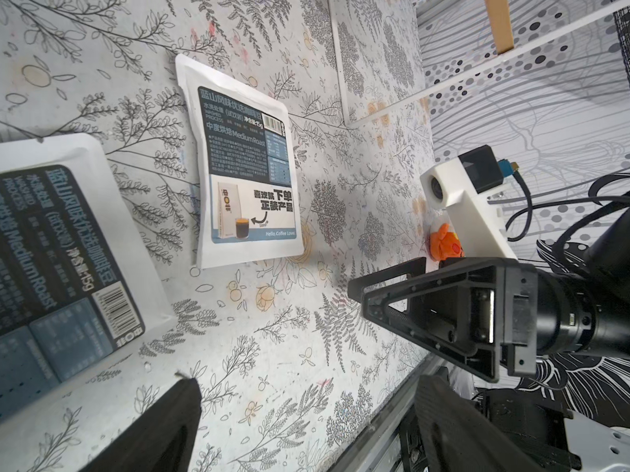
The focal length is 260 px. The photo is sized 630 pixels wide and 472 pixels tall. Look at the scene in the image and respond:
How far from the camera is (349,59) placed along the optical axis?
35.5 cm

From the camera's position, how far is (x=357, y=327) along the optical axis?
29.3 cm

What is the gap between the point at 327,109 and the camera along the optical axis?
0.297 metres

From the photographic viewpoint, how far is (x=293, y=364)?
21.4cm

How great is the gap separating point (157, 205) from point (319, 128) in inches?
7.34

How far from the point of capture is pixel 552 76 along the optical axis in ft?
1.830

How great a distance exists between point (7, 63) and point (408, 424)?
44.6 cm

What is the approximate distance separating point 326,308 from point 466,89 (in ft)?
2.161

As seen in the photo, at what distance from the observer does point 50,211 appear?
0.341 feet

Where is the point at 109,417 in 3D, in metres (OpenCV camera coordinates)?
(-0.097, 0.080, 0.120)

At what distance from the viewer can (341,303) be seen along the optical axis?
275 mm

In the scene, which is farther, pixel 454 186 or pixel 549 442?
pixel 549 442

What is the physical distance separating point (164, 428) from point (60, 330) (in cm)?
6.8

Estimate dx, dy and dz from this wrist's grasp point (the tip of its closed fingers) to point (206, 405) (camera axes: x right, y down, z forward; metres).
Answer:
(-0.061, 0.044, 0.061)

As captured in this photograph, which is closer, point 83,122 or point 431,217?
point 83,122

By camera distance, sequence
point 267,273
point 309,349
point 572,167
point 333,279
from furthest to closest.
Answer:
1. point 572,167
2. point 333,279
3. point 309,349
4. point 267,273

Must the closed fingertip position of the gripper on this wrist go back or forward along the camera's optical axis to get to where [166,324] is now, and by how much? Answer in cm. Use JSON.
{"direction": "forward", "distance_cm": 4.5}

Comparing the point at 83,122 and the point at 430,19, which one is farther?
the point at 430,19

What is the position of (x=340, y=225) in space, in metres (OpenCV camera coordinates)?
(0.027, -0.010, 0.290)

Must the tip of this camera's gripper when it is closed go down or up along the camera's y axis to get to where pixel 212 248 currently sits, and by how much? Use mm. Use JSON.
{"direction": "up", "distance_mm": 44}

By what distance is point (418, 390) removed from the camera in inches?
3.24

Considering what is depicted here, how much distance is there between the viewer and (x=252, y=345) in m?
0.186

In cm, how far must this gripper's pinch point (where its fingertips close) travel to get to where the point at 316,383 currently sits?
15.4

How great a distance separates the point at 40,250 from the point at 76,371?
48mm

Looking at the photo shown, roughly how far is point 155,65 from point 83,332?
0.143m

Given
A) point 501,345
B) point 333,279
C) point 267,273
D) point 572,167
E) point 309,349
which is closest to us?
point 501,345

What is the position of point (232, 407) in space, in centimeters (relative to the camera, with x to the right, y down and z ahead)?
(-5.3, 10.4, 16.9)
